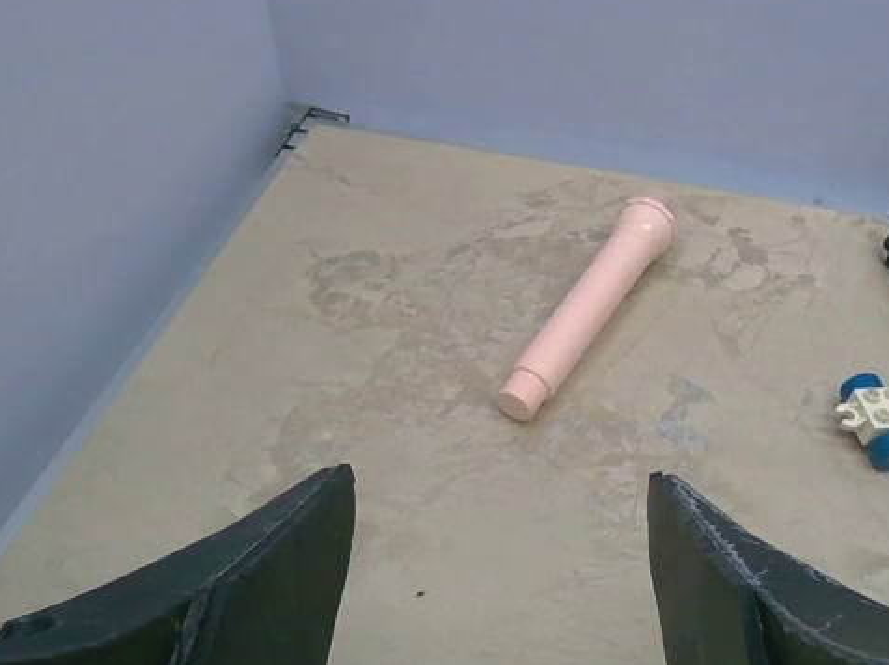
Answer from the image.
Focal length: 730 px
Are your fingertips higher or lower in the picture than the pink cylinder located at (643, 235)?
lower
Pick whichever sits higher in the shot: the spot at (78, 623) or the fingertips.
the fingertips
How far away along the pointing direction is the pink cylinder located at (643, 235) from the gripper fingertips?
34.6 cm
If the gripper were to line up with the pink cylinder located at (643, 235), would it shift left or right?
right
